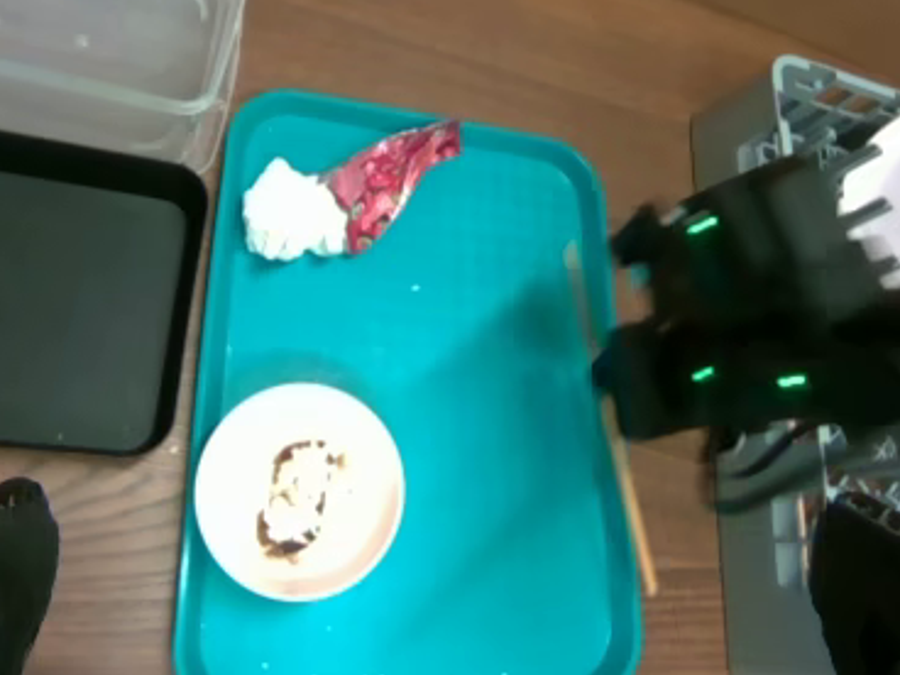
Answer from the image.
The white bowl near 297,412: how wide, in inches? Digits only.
4.7
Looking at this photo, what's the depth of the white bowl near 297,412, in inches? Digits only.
19.0
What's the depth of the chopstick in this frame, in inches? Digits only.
25.1
